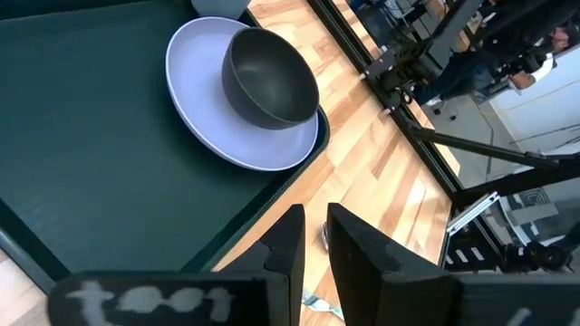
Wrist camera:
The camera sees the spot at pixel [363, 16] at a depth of 2936 mm.
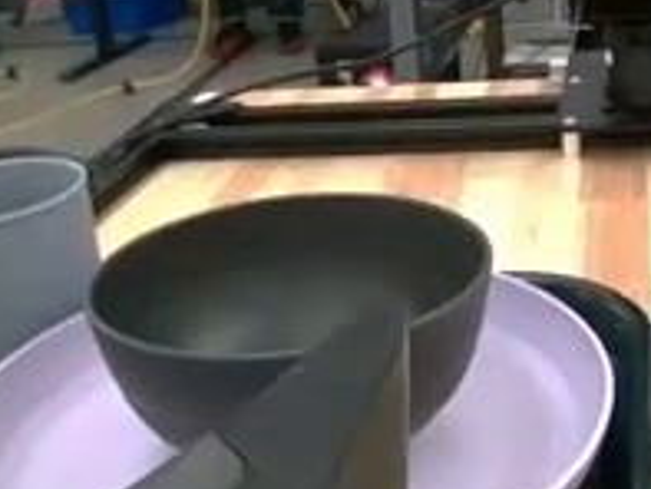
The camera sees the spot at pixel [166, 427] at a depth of 374 mm.
